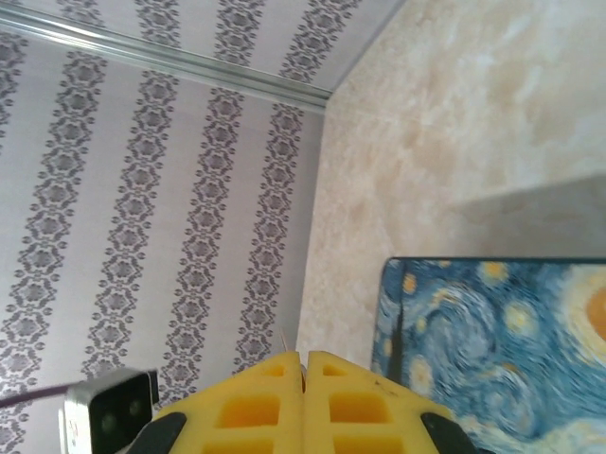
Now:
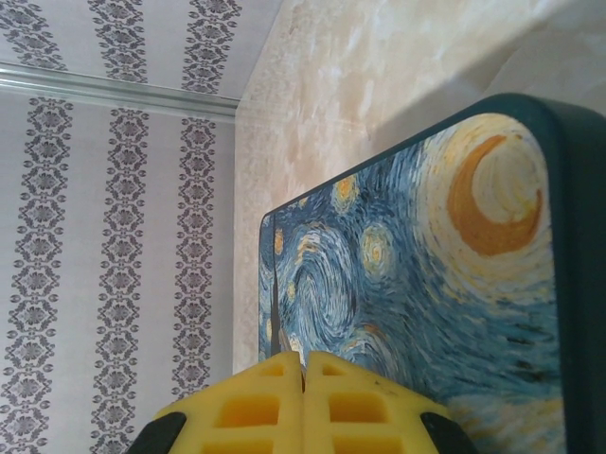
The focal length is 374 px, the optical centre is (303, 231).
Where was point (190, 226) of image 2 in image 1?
[269, 207]
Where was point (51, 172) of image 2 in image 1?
[153, 140]
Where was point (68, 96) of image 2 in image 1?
[176, 72]
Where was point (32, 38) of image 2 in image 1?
[160, 15]
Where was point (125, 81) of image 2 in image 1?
[228, 63]
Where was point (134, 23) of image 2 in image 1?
[256, 7]
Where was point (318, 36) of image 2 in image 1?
[462, 26]
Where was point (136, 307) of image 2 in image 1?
[212, 276]
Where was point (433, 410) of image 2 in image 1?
on the gripper
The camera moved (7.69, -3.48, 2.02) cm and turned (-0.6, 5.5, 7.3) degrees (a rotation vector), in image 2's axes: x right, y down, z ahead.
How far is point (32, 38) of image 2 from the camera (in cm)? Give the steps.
Same point in image 1: (160, 15)
Lens distortion: small
Corrected for the turn = (160, 15) rotated by (0.6, -5.5, -7.3) degrees = (88, 23)
Parallax in x = 88 − 32 = 56 px
Pixels from centre = 88 − 303 = -215 px
Depth = (focal length × move right − pixels from centre × move ahead) / parallax = (374 × 7.69 − (-215) × 2.02) / 56 = (2876.06 − (-434.3)) / 56 = 3310.36 / 56 = 59.1 cm
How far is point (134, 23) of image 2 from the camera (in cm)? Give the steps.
Same point in image 1: (256, 7)
Lens distortion: small
Corrected for the turn = (256, 7) rotated by (0.6, -5.5, -7.3) degrees = (189, 7)
Parallax in x = 189 − 134 = 55 px
Pixels from centre = 189 − 303 = -114 px
Depth = (focal length × move right − pixels from centre × move ahead) / parallax = (374 × 7.69 − (-114) × 2.02) / 55 = (2876.06 − (-230.28)) / 55 = 3106.34 / 55 = 56.5 cm
